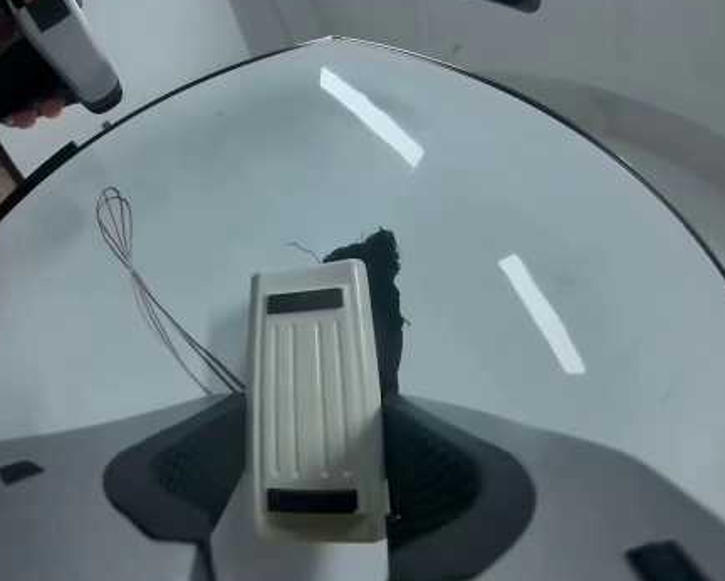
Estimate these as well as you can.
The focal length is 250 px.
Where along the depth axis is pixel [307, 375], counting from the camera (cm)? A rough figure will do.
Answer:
9 cm
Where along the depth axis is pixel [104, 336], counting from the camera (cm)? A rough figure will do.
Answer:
11 cm
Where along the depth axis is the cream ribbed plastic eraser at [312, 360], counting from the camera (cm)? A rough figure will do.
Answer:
9 cm
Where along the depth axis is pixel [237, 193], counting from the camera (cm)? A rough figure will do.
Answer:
17 cm
